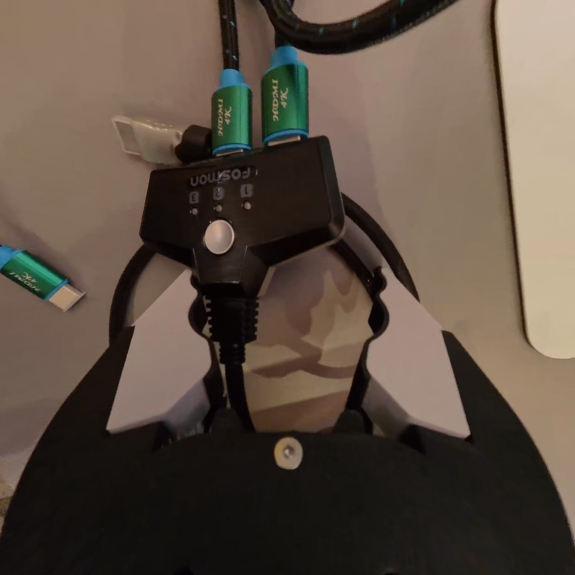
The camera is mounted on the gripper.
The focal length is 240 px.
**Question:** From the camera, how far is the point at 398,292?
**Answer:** ~0.106 m

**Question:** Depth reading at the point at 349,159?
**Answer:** ~0.132 m

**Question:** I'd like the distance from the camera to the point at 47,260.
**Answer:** ~0.148 m

